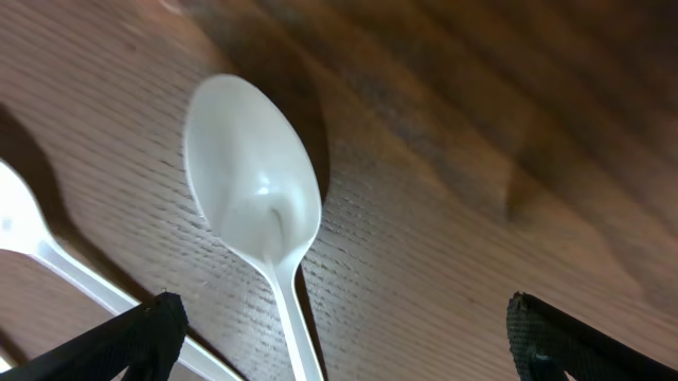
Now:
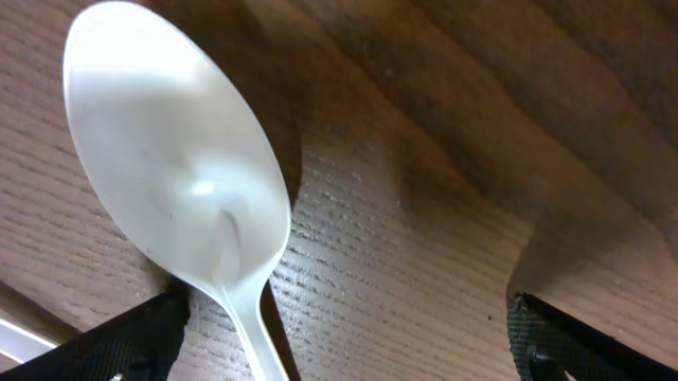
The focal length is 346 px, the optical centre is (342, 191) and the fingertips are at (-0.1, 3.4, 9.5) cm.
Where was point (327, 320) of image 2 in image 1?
[343, 297]
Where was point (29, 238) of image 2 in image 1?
[132, 225]
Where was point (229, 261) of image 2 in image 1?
[274, 245]
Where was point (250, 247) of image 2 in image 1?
[290, 234]
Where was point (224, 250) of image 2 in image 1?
[271, 236]
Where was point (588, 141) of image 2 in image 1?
[539, 164]
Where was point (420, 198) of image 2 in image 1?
[415, 203]
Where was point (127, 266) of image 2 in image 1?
[198, 248]
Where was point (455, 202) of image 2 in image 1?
[441, 207]
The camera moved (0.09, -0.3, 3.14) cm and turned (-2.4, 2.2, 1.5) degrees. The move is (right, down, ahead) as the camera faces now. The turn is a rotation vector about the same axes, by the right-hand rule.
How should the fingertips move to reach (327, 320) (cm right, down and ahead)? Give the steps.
Match in image 1: (343, 297)
Lens distortion: small
Corrected for the turn = (343, 297) rotated by (2.4, -2.2, -1.5) degrees = (332, 281)
Parallax in y = 281 - 320 = -39 px
Pixels from centre = 281 - 191 = 90 px
Depth = (focal length × move down - pixels from centre × move ahead) / parallax = (346 × (-0.3) - 90 × 3.14) / (-39) = (-103.8 - 282.6) / (-39) = -386.4 / (-39) = 9.9 cm
Right of the camera = (x - centre x) × depth / focal length = (327 - 342) × 9.9 / 346 = -0.4 cm
Down from the camera = (y - centre y) × depth / focal length = (320 - 191) × 9.9 / 346 = 3.7 cm
From the fingertips = (right, down, depth) - fingertips = (-0.4, 3.7, 9.9) - (-0.1, 3.4, 9.5) = (-0.3, 0.3, 0.4) cm
If I closed now, would that point be between the fingertips? yes
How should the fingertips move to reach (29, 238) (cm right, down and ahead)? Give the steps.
Match in image 1: (132, 225)
Lens distortion: small
Corrected for the turn = (132, 225) rotated by (2.4, -2.2, -1.5) degrees = (115, 217)
Parallax in x = 115 - 29 = 86 px
Pixels from centre = 115 - 342 = -227 px
Depth = (focal length × move right - pixels from centre × move ahead) / parallax = (346 × 0.09 - (-227) × 3.14) / 86 = (31.14 - (-712.78)) / 86 = 743.92 / 86 = 8.7 cm
Right of the camera ≈ -8.0 cm
Down from the camera ≈ 1.2 cm
From the fingertips = (right, down, depth) - fingertips = (-8.0, 1.2, 8.7) - (-0.1, 3.4, 9.5) = (-7.9, -2.2, -0.8) cm
If I closed now, would that point be between the fingertips? no
